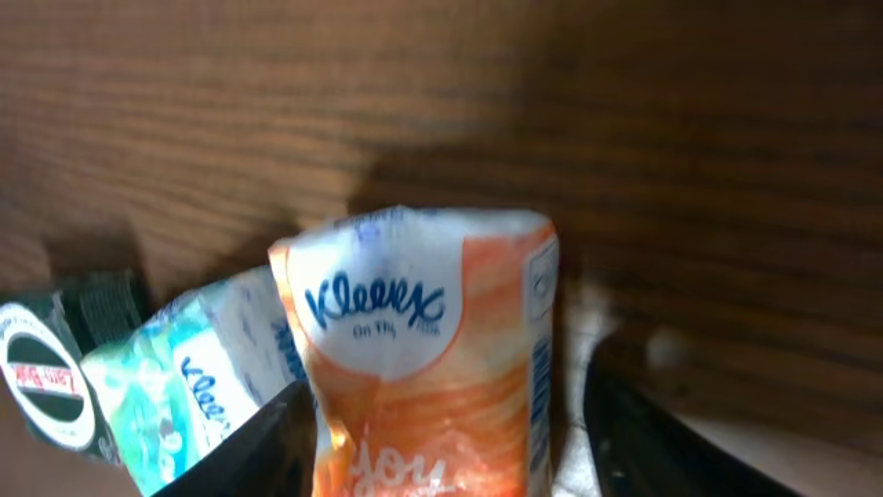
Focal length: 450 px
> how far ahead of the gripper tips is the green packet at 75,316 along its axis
about 4.6 centimetres
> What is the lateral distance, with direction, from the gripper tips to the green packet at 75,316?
left: 11.5 centimetres
